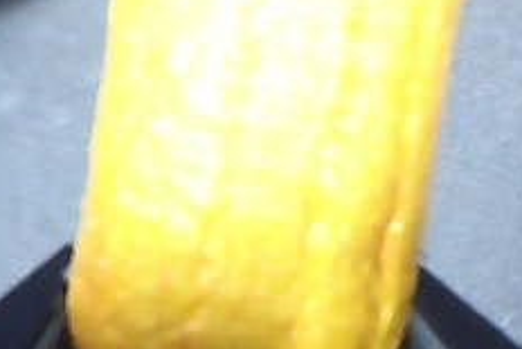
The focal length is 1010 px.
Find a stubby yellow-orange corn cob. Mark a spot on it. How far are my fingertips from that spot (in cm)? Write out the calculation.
Where the fingertips would meet: at (242, 271), depth ≈ 13.4 cm
Stubby yellow-orange corn cob: at (293, 21), depth ≈ 10.8 cm
Forward = object depth − fingertip depth = 10.8 − 13.4 = -2.6 cm
Right of the fingertips ≈ 0.6 cm
Down from the fingertips ≈ -3.2 cm
Distance = √(forward² + right² + down²) = √((-2.6)² + 0.6² + (-3.2)²) = 4.2 cm
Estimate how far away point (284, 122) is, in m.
0.109
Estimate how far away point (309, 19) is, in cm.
10.8
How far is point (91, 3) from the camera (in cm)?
41.8
